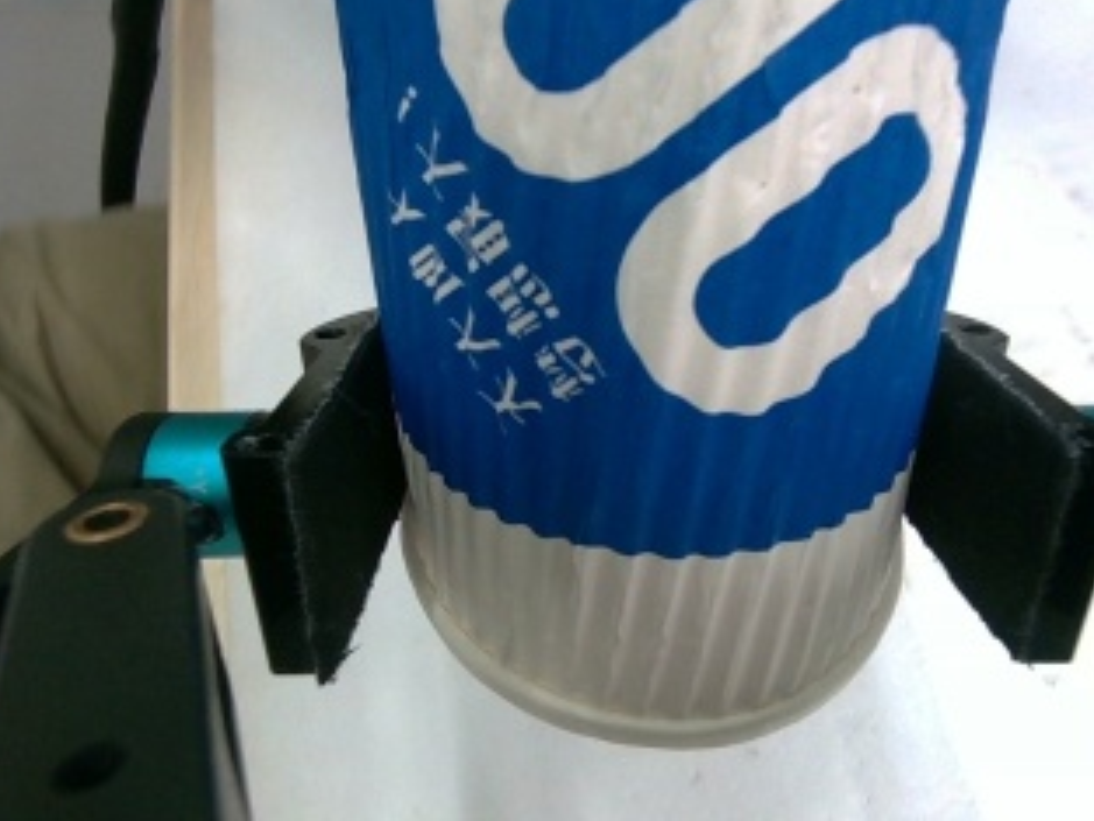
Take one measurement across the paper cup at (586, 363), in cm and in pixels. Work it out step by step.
Real span ≈ 5.9 cm
Edges: (393, 363), (931, 363)
Span in the image = 931 - 393 = 538 px
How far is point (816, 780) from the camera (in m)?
0.172
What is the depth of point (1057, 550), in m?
0.078
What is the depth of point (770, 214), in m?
0.065
